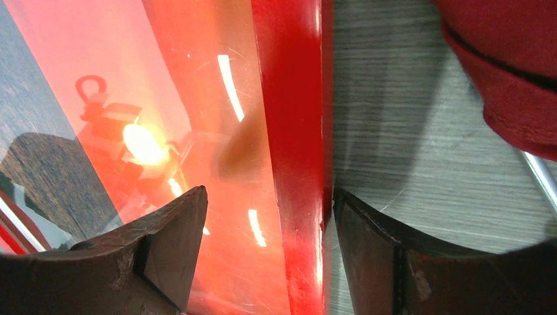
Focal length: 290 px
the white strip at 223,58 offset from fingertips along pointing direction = 0.033 m
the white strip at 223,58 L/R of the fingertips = left
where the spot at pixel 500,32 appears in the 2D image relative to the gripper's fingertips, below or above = above
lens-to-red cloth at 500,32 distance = 0.076 m
